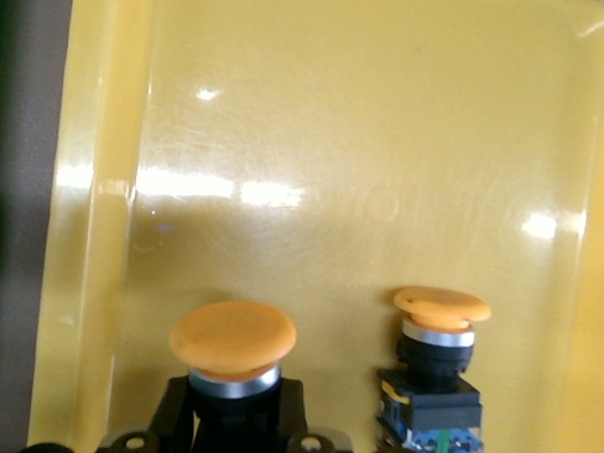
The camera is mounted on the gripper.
Tell me how far into the scene the yellow-capped button at <234, 338> sits, measured from the camera. In centimetres, please. Roughly is fine. 14 cm
Figure out whether the surface at <427, 289> or the surface at <150, 102> is nearer the camera. the surface at <150, 102>
Quick one: depth of the surface at <338, 410> (centimetres)? Roughly is fine. 22 cm
